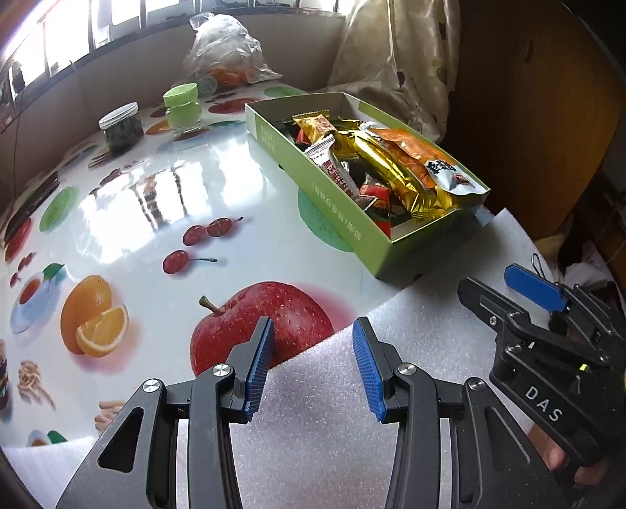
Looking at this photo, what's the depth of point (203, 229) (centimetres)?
Its depth is about 16.7 centimetres.
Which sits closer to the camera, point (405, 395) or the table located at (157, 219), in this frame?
Point (405, 395) is nearer the lens.
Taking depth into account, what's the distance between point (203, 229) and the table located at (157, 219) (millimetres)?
I get 50 millimetres.
